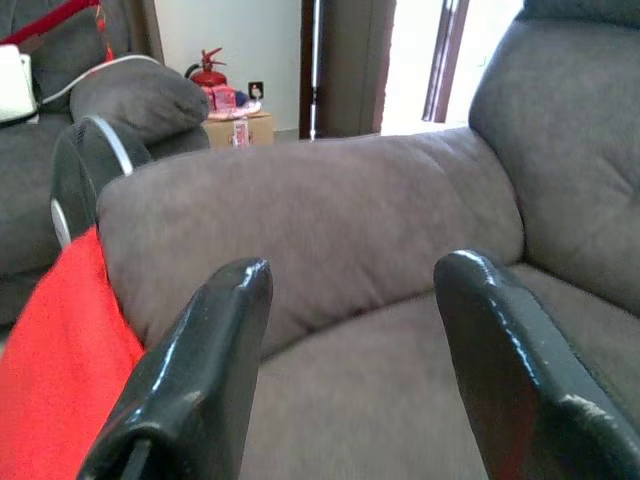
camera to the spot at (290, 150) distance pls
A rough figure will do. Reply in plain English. The spot at (290, 150) is at a depth of 54 cm.
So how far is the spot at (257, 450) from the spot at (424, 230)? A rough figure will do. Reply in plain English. A straight line from the spot at (257, 450) to the spot at (424, 230) would be 32 cm long.
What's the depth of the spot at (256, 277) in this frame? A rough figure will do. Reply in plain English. The distance from the camera to the spot at (256, 277) is 9 cm.
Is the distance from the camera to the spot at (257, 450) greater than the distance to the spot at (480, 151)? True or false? false
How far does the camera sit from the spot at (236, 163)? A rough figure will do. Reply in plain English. The spot at (236, 163) is at a depth of 50 cm.
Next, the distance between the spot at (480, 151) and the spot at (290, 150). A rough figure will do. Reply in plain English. The straight-line distance between the spot at (480, 151) and the spot at (290, 150) is 32 cm.
